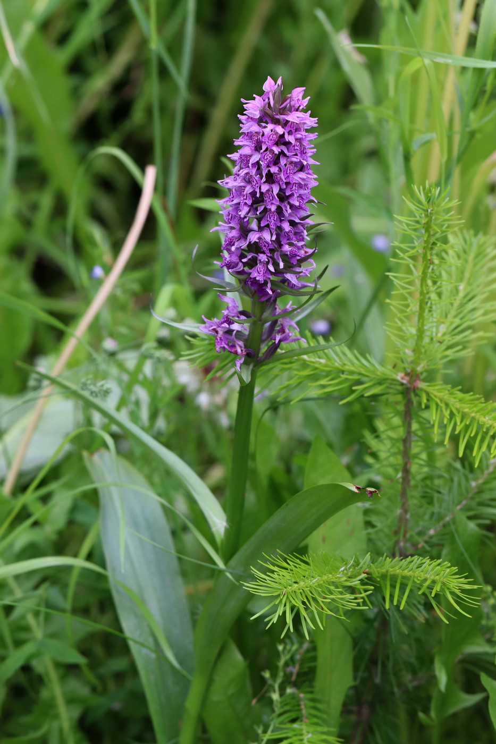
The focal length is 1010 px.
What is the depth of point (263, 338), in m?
0.401
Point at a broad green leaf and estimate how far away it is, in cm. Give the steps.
Pixel: (345, 546)
Edge pixels: (320, 437), (336, 729)
Span in the image = sqrt((336 - 320)^2 + (729 - 437)^2) = 292 px
Actual span ≈ 12.8 cm
Distance = focal length * actual span / span in the image = 1010 * 12.8 / 292 = 44.3 cm
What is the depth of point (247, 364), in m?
0.395
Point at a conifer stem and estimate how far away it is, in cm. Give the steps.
Pixel: (406, 474)
Edge pixels: (401, 556), (409, 385)
Span in the image = sqrt((409 - 401)^2 + (556 - 385)^2) = 171 px
Actual span ≈ 7.5 cm
Distance = focal length * actual span / span in the image = 1010 * 7.5 / 171 = 44.3 cm
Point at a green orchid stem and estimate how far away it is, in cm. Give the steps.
Pixel: (243, 444)
Edge pixels: (227, 560), (258, 301)
Span in the image = sqrt((258 - 227)^2 + (560 - 301)^2) = 261 px
Actual span ≈ 10.6 cm
Distance = focal length * actual span / span in the image = 1010 * 10.6 / 261 = 41.0 cm
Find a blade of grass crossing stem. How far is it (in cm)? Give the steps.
Pixel: (161, 452)
Edge pixels: (19, 363), (225, 516)
Span in the image = sqrt((225 - 19)^2 + (516 - 363)^2) = 257 px
Actual span ≈ 10.8 cm
Distance = focal length * actual span / span in the image = 1010 * 10.8 / 257 = 42.4 cm
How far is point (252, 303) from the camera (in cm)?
39.3
